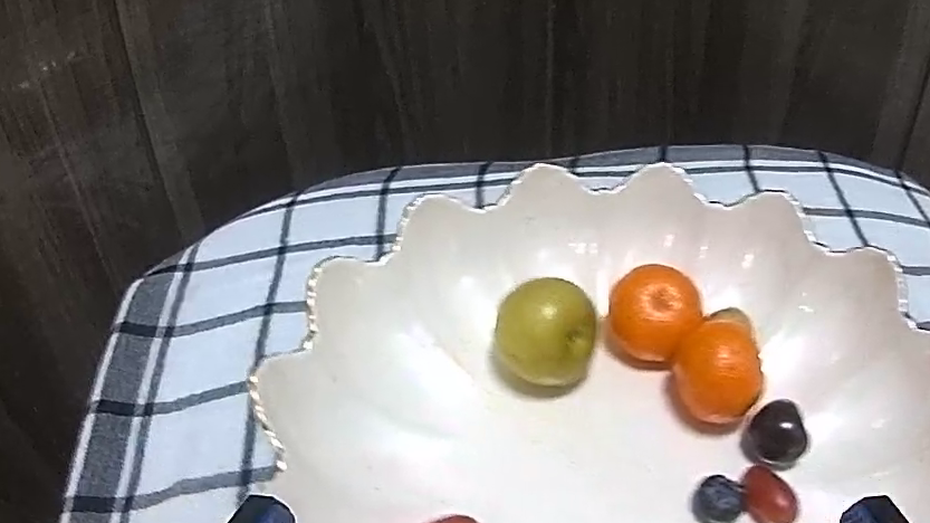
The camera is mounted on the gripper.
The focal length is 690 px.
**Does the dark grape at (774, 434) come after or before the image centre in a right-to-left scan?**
before

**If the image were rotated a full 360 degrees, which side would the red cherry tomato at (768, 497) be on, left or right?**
right

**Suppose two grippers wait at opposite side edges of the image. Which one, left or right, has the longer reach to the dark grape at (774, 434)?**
left

